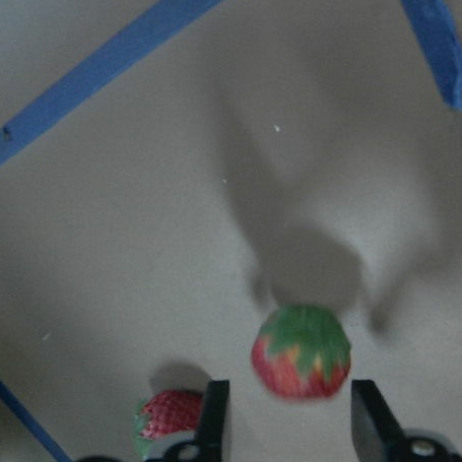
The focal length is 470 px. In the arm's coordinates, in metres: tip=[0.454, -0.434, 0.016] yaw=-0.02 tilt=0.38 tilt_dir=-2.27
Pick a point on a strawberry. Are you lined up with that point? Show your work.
Strawberry: pixel (301, 348)
Spot straight below the gripper: (301, 364)
Offset right in the image ≈ 0.004 m
Offset up in the image ≈ 0.026 m
Image right, in the arm's axes = (cos(yaw), sin(yaw)) = (cos(-0.02), sin(-0.02)) = (1.000, -0.020)
Image up, in the arm's axes = (-sin(yaw), cos(yaw)) = (0.020, 1.000)
Move = offset right × image right + offset up × image up = 0.004 × (1.000, -0.020) + 0.026 × (0.020, 1.000) = (0.005, 0.026) m
Target = tip + move = (0.454, -0.434) + (0.005, 0.026) = (0.459, -0.408) m
Distance to move = √(0.005² + 0.026²) = 0.026 m
Lined up (within 0.02 m)? 0.026 ≥ 0.02, so no
